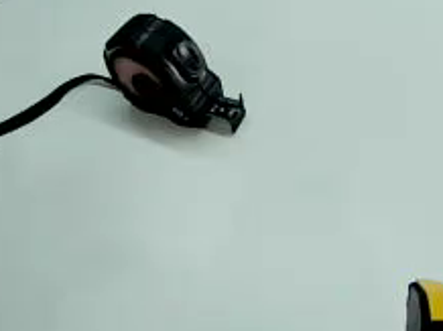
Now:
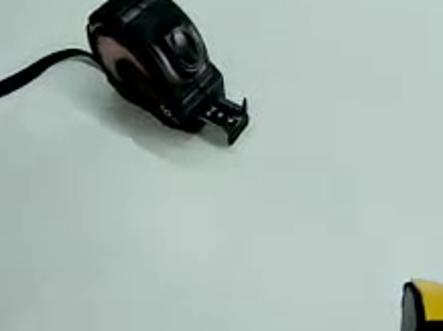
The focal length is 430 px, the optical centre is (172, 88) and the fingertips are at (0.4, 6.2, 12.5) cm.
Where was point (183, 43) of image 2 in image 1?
[187, 55]
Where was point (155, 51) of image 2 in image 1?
[165, 64]
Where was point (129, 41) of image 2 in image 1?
[143, 58]
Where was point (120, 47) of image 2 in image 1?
[136, 64]
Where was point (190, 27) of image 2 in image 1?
[190, 42]
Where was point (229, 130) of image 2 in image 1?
[231, 122]
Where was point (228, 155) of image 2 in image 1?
[232, 143]
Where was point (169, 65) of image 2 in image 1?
[178, 74]
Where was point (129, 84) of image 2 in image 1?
[143, 95]
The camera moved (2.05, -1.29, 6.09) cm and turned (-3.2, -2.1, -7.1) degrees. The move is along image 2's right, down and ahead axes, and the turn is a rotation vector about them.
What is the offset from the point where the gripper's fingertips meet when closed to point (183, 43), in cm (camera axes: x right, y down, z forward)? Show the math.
Same point in image 1: (187, 55)
Lens distortion: small
Corrected for the turn = (187, 55) rotated by (3.2, 2.1, 7.1) degrees = (208, 34)
Shift in x = 208 - 183 = 25 px
Pixels from centre = 208 - 172 = 36 px
Depth = (focal length × move right - pixels from centre × move ahead) / shift = (430 × 2.05 - 36 × 6.09) / 25 = (881.5 - 219.24) / 25 = 662.26 / 25 = 26.5 cm
Right of the camera = (x - centre x) × depth / focal length = (183 - 172) × 26.5 / 430 = 0.7 cm
Down from the camera = (y - centre y) × depth / focal length = (43 - 88) × 26.5 / 430 = -2.8 cm
From the fingertips = (right, down, depth) - fingertips = (0.7, -2.8, 26.5) - (0.4, 6.2, 12.5) = (0.3, -9.0, 14.0) cm
Between the fingers? no
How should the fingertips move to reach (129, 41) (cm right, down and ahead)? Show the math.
Same point in image 1: (143, 58)
Lens distortion: small
Corrected for the turn = (143, 58) rotated by (3.2, 2.1, 7.1) degrees = (164, 31)
Shift in x = 164 - 129 = 35 px
Pixels from centre = 164 - 172 = -8 px
Depth = (focal length × move right - pixels from centre × move ahead) / shift = (430 × 2.05 - (-8) × 6.09) / 35 = (881.5 - (-48.72)) / 35 = 930.22 / 35 = 26.6 cm
Right of the camera = (x - centre x) × depth / focal length = (129 - 172) × 26.6 / 430 = -2.7 cm
Down from the camera = (y - centre y) × depth / focal length = (41 - 88) × 26.6 / 430 = -2.9 cm
From the fingertips = (right, down, depth) - fingertips = (-2.7, -2.9, 26.6) - (0.4, 6.2, 12.5) = (-3.1, -9.1, 14.1) cm
Between the fingers? no
